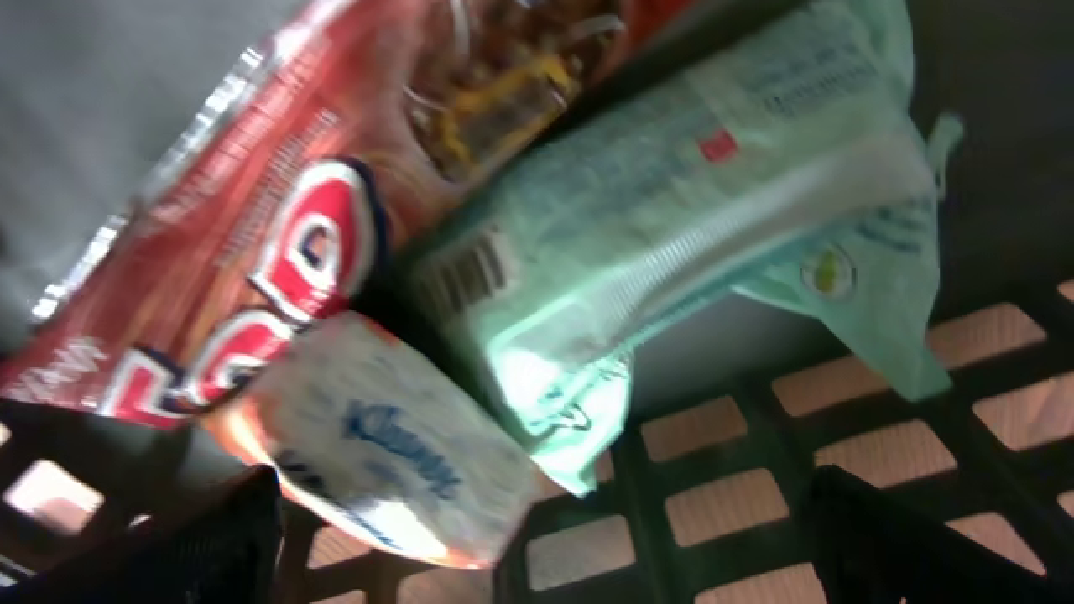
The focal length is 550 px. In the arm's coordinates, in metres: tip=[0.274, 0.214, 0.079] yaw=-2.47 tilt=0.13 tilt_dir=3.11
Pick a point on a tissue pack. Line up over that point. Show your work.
Tissue pack: at (378, 445)
Going straight down, the gripper lands at: (527, 415)
Gap right in the picture ≈ -0.027 m
Gap up in the picture ≈ 0.004 m
Picture right, in the arm's axes = (cos(yaw), sin(yaw)) = (cos(-2.47), sin(-2.47)) = (-0.783, -0.622)
Picture up, in the arm's axes = (-sin(yaw), cos(yaw)) = (0.622, -0.783)
Move = gap right × picture right + gap up × picture up = -0.027 × (-0.783, -0.622) + 0.004 × (0.622, -0.783) = (0.024, 0.014) m
Goal = tip + move = (0.274, 0.214) + (0.024, 0.014) = (0.298, 0.228) m
Distance to move = √(0.024² + 0.014²) = 0.028 m
Lined up already (within 0.02 m)? 0.028 ≥ 0.02, so no
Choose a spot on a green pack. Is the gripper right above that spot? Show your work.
Green pack: at (705, 218)
Going straight down, the gripper lands at: (527, 415)
Gap right in the picture ≈ 0.031 m
Gap up in the picture ≈ 0.043 m
Picture right, in the arm's axes = (cos(yaw), sin(yaw)) = (cos(-2.47), sin(-2.47)) = (-0.783, -0.622)
Picture up, in the arm's axes = (-sin(yaw), cos(yaw)) = (0.622, -0.783)
Move = gap right × picture right + gap up × picture up = 0.031 × (-0.783, -0.622) + 0.043 × (0.622, -0.783) = (0.002, -0.053) m
Goal = tip + move = (0.274, 0.214) + (0.002, -0.053) = (0.276, 0.161) m
Distance to move = √(0.002² + (-0.053)²) = 0.053 m
Lined up (within 0.02 m)? 0.053 ≥ 0.02, so no
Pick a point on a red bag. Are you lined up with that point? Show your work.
Red bag: at (252, 252)
Going straight down, the gripper lands at: (527, 415)
Gap right in the picture ≈ -0.051 m
Gap up in the picture ≈ 0.032 m
Picture right, in the arm's axes = (cos(yaw), sin(yaw)) = (cos(-2.47), sin(-2.47)) = (-0.783, -0.622)
Picture up, in the arm's axes = (-sin(yaw), cos(yaw)) = (0.622, -0.783)
Move = gap right × picture right + gap up × picture up = -0.051 × (-0.783, -0.622) + 0.032 × (0.622, -0.783) = (0.060, 0.007) m
Goal = tip + move = (0.274, 0.214) + (0.060, 0.007) = (0.334, 0.221) m
Distance to move = √(0.060² + 0.007²) = 0.060 m
Lined up (within 0.02 m)? 0.060 ≥ 0.02, so no
